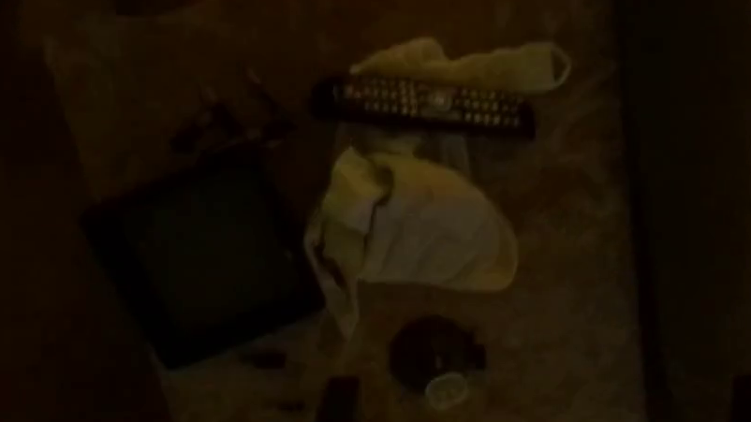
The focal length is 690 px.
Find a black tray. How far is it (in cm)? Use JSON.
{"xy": [209, 261], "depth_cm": 69.2}
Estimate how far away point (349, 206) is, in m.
0.63
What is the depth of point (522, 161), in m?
0.69
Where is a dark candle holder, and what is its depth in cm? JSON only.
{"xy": [424, 350], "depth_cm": 74.4}
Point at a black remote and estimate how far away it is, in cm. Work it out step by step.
Position in the image: (424, 106)
Opposite edges: (312, 95), (535, 115)
Span in the image = √((535 − 312)² + (115 − 95)²) = 224 px
Actual span ≈ 20.4 cm
Distance from the camera = focal length × actual span / span in the image = 690 × 20.4 / 224 = 62.8 cm
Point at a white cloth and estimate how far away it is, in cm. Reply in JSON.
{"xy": [435, 224], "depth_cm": 65.2}
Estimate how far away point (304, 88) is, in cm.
63.8
